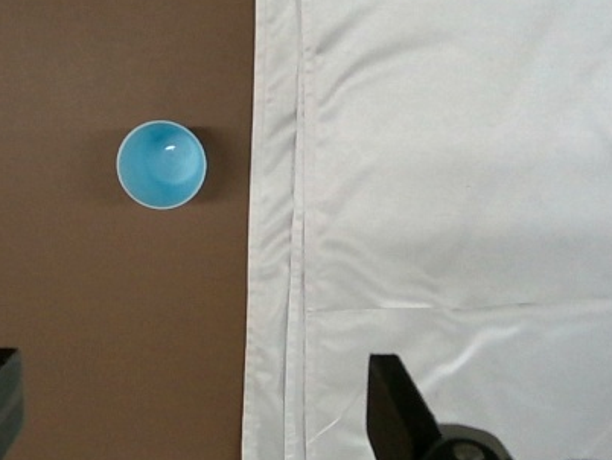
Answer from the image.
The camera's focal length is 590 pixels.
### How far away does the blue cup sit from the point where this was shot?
roughly 0.587 m

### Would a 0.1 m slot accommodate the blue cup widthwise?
yep

